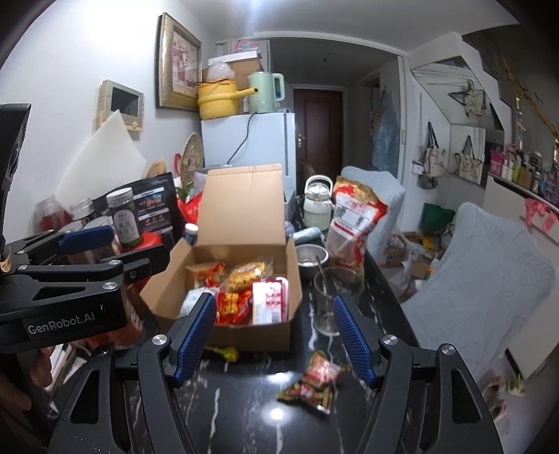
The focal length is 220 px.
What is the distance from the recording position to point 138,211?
45.0 cm

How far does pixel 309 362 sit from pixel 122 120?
0.800m

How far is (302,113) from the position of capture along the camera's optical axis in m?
3.433

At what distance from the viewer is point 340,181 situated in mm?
506

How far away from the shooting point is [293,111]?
3427mm

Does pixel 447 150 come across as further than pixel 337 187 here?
Yes

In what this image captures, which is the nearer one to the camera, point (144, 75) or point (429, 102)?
point (144, 75)

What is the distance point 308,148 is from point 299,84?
1269mm

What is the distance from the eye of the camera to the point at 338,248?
1.590ft

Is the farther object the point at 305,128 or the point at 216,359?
the point at 305,128

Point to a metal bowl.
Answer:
(310, 258)

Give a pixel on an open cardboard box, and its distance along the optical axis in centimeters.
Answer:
(293, 279), 36.5 centimeters

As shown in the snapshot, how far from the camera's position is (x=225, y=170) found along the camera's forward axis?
0.615m

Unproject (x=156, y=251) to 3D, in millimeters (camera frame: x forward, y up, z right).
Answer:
(123, -8, -76)

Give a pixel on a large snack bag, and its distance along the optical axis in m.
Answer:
[353,217], 0.463 m

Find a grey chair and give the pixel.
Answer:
(471, 272)

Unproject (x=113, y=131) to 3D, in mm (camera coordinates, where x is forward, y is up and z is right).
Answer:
(442, 317, -479)

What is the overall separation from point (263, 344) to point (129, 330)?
26.0 cm

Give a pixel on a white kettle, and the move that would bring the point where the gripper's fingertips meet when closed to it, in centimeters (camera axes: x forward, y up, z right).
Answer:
(316,206), offset (58.3, 14.4, 13.7)

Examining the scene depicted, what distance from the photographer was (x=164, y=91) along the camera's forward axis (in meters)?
0.651

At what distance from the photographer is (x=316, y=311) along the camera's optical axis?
13.98 inches

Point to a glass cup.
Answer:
(329,298)

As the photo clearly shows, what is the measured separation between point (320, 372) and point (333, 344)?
10.4cm
